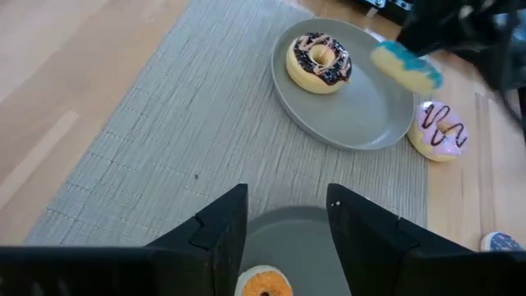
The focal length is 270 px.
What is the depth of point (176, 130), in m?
0.281
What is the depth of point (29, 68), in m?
0.267
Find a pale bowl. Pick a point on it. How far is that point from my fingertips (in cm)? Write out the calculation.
Where the fingertips would meet: at (290, 196), depth ≈ 11.0 cm
Pale bowl: at (374, 104), depth ≈ 36.2 cm
Ahead = object depth - fingertip depth = 36.2 - 11.0 = 25.2 cm
Right of the fingertips ≈ 13.9 cm
Down from the fingertips ≈ -8.2 cm
Distance = √(ahead² + right² + down²) = √(25.2² + 13.9² + (-8.2)²) = 29.9 cm
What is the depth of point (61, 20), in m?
0.300
